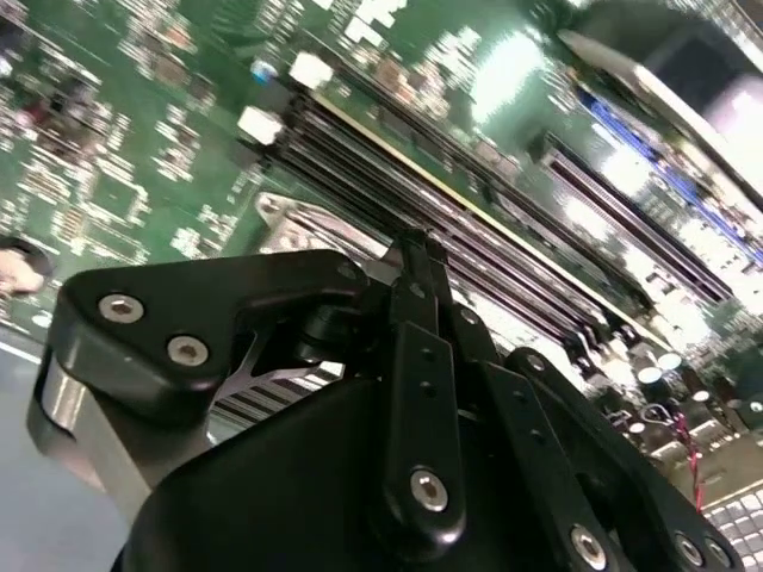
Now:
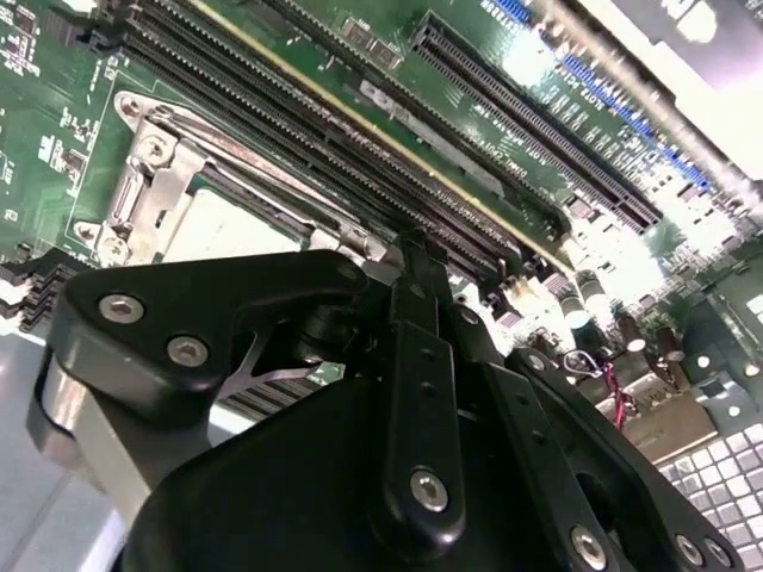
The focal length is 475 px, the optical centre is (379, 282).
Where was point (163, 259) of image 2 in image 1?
hidden
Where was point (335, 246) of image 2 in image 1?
hidden
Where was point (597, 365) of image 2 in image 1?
[670, 415]
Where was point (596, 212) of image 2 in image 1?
[671, 285]
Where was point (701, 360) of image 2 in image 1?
[754, 405]
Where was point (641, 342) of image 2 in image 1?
[706, 393]
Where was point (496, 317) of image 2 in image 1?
[585, 378]
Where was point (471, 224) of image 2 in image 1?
[562, 297]
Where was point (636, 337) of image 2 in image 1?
[700, 389]
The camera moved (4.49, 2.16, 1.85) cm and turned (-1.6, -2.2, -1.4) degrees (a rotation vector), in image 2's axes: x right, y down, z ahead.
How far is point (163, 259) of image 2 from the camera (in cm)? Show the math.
Same point in image 1: hidden, so can't triangulate
Depth ≈ 16.7 cm
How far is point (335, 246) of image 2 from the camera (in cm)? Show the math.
Same point in image 1: hidden, so can't triangulate
Depth ≈ 15.9 cm
